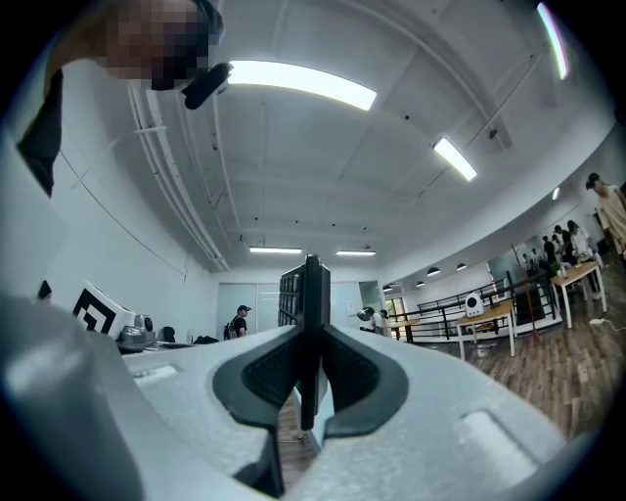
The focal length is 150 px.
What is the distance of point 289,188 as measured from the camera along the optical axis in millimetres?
2802

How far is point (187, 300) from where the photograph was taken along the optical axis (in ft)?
7.583

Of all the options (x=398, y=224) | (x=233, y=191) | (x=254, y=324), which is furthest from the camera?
(x=398, y=224)

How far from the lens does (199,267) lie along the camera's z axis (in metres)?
2.881

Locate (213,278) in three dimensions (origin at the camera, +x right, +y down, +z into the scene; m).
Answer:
(-2.774, 0.758, 3.524)

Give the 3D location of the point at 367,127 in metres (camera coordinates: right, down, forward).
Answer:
(0.774, -1.844, 1.769)

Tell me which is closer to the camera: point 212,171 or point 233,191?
point 212,171

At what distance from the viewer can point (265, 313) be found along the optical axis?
3.638 metres

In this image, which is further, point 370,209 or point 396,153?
point 370,209

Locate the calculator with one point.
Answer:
(311, 293)

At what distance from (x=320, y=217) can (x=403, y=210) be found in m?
2.316

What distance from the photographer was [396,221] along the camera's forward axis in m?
4.114

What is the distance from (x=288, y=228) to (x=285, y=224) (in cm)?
15.0

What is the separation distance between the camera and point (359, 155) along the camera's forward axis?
2215mm

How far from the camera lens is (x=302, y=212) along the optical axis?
138.70 inches

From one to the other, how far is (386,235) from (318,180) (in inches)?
128.69

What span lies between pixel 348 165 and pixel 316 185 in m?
0.705

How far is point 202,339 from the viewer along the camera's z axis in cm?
251.3
